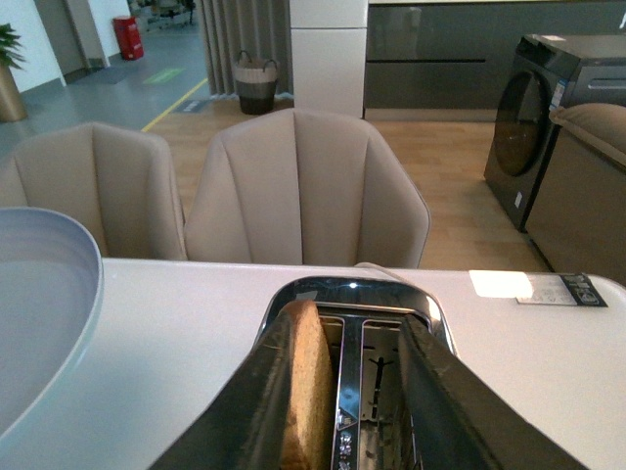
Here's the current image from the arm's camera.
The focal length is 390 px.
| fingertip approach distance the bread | 6.7 centimetres. |
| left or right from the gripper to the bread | Left. |
